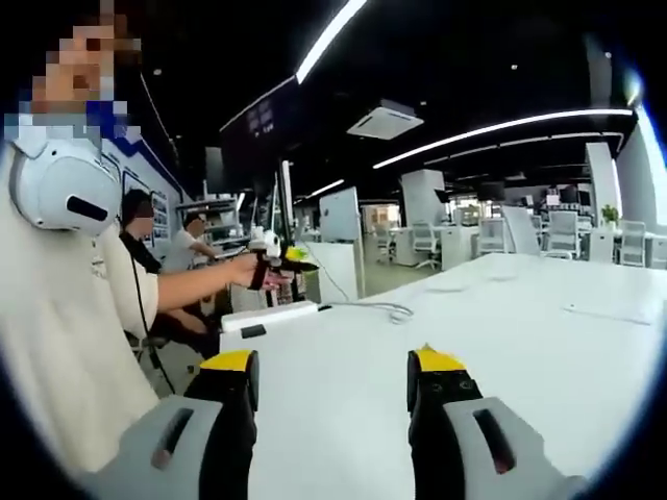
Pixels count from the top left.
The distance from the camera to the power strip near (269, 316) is 45.7 centimetres.
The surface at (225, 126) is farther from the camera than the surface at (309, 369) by 68.6 centimetres.
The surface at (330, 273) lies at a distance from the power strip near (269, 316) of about 160.3 centimetres.
